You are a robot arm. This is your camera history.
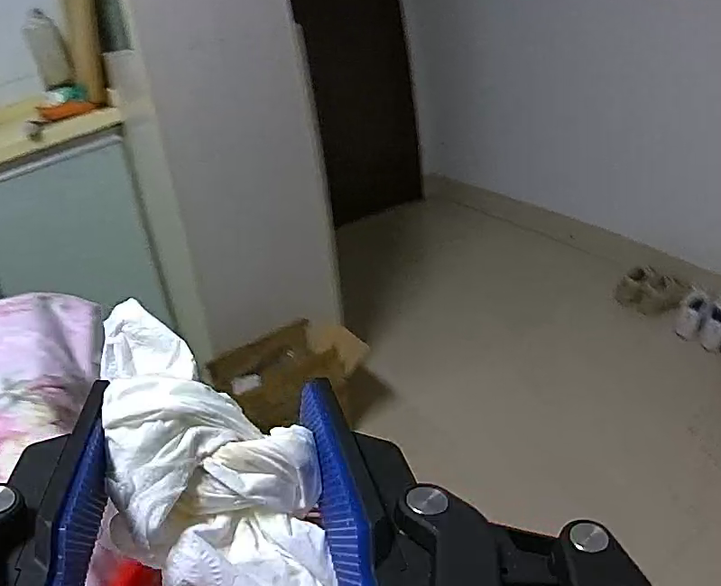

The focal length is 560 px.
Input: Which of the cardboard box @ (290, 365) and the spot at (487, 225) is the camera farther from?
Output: Farther: the spot at (487, 225)
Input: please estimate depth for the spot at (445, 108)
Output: Depth: 2.23 meters.
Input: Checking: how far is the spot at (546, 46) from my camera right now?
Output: Its depth is about 1.72 meters.
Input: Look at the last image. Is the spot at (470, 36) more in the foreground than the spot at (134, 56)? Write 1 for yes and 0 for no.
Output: 0
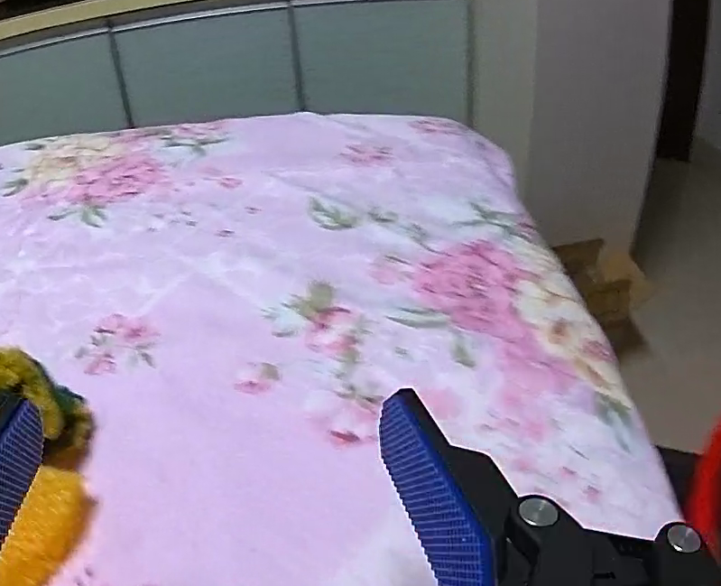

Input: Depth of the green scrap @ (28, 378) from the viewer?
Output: Maybe 0.19 meters.
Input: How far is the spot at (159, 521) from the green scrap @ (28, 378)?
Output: Roughly 0.08 meters.
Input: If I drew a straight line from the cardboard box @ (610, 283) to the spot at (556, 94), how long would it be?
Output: Approximately 0.38 meters.
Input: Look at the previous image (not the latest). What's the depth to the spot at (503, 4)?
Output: I'd say 1.76 meters.
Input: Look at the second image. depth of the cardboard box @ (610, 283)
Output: I'd say 1.03 meters.
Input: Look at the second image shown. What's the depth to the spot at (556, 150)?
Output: Somewhere near 0.97 meters.
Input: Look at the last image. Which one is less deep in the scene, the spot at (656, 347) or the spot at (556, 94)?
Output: The spot at (556, 94).
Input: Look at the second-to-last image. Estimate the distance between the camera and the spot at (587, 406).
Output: Around 1.27 meters.
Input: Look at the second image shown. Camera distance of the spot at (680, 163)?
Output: Roughly 2.04 meters.
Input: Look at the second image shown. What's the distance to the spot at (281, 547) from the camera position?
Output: Estimated at 0.19 meters.
